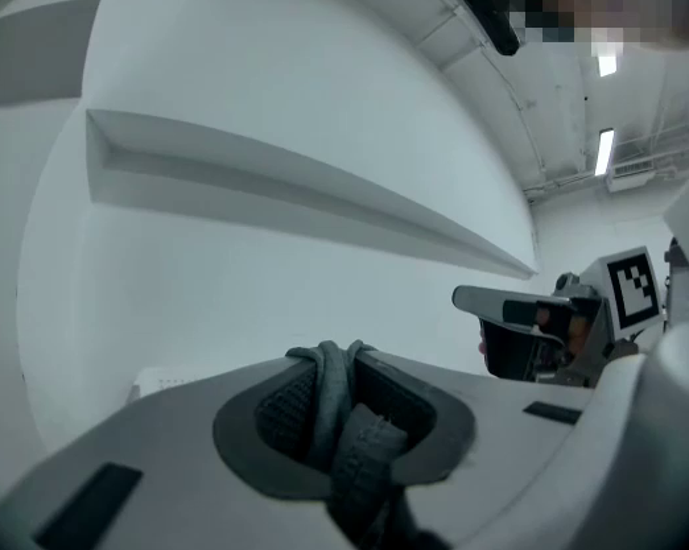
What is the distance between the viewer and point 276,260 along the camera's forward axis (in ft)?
1.678

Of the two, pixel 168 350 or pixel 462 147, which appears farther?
pixel 462 147

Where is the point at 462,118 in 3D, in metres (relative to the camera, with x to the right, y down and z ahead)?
(0.946, -1.202, 1.163)

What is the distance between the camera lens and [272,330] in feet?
1.633

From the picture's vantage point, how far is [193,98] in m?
0.250

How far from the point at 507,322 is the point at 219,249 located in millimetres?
536

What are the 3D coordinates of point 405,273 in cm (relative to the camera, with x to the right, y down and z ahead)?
(25.4, -0.4, 81.1)

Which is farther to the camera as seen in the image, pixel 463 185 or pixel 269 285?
pixel 463 185

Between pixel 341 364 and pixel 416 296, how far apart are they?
80.4 cm

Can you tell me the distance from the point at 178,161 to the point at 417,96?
109.6cm

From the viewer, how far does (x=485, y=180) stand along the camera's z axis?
1199mm

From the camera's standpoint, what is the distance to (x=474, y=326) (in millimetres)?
1233

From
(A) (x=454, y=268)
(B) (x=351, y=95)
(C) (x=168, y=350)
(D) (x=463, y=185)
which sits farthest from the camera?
(A) (x=454, y=268)

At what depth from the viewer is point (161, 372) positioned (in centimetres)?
32.9

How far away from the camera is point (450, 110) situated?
1.033 metres

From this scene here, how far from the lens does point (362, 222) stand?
0.687 meters

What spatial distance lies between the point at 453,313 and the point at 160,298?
1243 mm

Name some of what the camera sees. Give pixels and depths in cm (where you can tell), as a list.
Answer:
- grey garment (339,417)
- ledge (304,180): 50.7 cm
